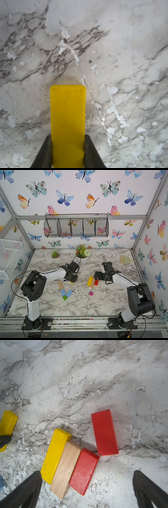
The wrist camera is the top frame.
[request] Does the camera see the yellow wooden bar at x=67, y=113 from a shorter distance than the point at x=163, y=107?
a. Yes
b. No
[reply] a.
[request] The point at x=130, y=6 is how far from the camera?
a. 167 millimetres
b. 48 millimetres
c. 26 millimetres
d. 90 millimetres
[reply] d.
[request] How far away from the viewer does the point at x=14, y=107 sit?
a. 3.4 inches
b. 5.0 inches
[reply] a.
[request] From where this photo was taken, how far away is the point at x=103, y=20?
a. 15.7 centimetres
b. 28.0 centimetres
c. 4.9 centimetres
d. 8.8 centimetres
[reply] d.
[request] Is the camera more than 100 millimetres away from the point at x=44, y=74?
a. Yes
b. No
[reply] b.
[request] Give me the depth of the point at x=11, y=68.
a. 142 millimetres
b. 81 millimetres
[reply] b.
